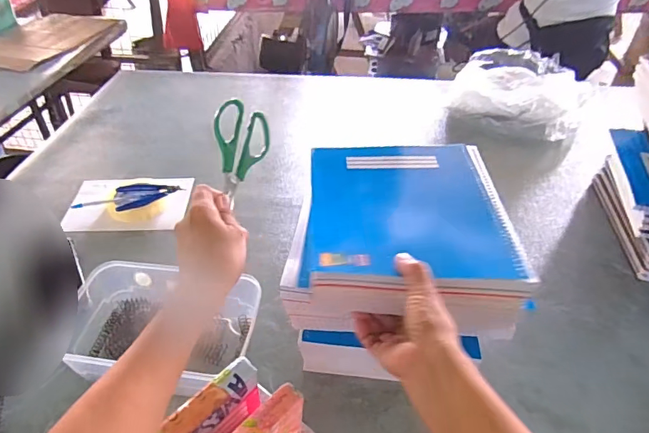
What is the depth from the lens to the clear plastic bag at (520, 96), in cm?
97.5
